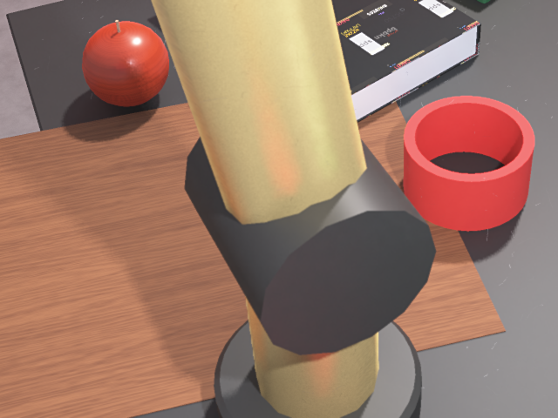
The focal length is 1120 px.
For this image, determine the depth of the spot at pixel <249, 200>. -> ~518 millimetres
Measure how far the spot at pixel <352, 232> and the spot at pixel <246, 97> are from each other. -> ~90 millimetres
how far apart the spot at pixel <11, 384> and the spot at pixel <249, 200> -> ~281 millimetres
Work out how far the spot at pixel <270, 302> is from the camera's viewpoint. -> ~524 millimetres
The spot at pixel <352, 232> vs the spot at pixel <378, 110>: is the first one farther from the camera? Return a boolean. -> false
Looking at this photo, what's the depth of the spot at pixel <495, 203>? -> ~770 millimetres
